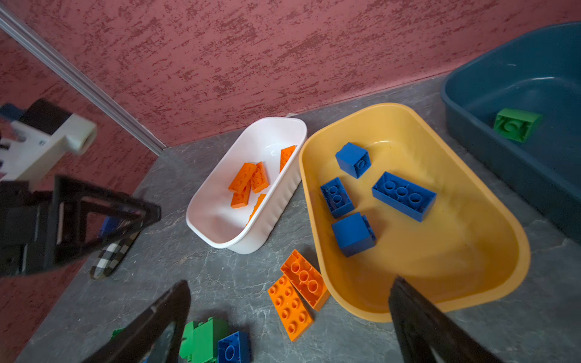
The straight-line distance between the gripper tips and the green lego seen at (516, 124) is 32 centimeters.
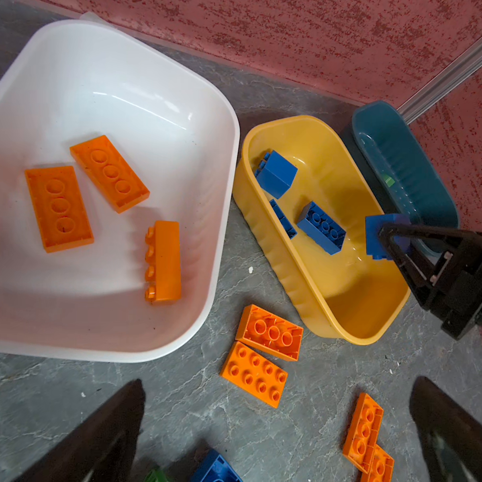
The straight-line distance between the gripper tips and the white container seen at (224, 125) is 25 centimeters.
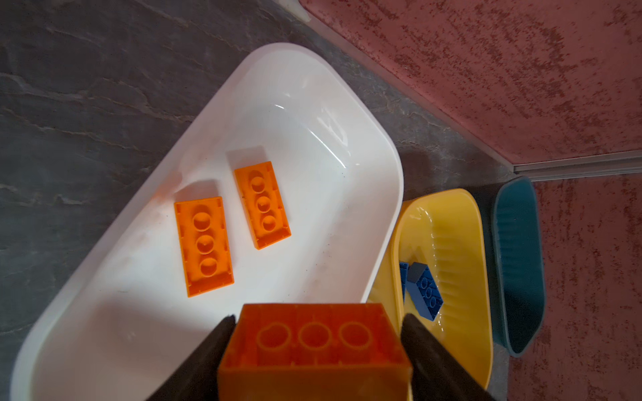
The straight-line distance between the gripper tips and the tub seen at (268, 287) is 12 centimeters.
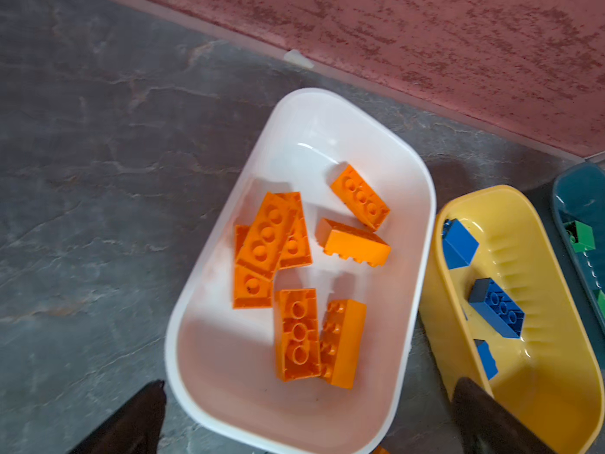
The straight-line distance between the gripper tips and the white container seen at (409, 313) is 16 centimeters.
